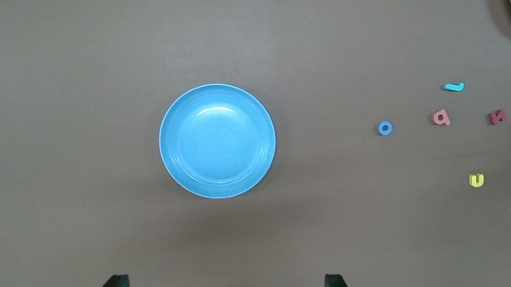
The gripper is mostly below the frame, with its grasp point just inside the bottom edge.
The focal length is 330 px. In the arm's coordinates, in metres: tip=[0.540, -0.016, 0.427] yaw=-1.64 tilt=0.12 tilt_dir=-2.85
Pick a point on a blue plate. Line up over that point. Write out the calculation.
Blue plate: at (218, 140)
Where the gripper would land: (232, 144)
Offset right in the image ~ -0.024 m
Offset up in the image ~ 0.007 m
Image right, in the arm's axes = (cos(yaw), sin(yaw)) = (cos(-1.64), sin(-1.64)) = (-0.069, -0.998)
Image up, in the arm's axes = (-sin(yaw), cos(yaw)) = (0.998, -0.069)
Move = offset right * image right + offset up * image up = -0.024 * (-0.069, -0.998) + 0.007 * (0.998, -0.069) = (0.009, 0.023) m
Target = tip + move = (0.540, -0.016) + (0.009, 0.023) = (0.549, 0.007) m
Length of the move = sqrt(0.009**2 + 0.023**2) = 0.025 m
Lined up before the move (within 0.02 m)? 0.025 >= 0.02, so no
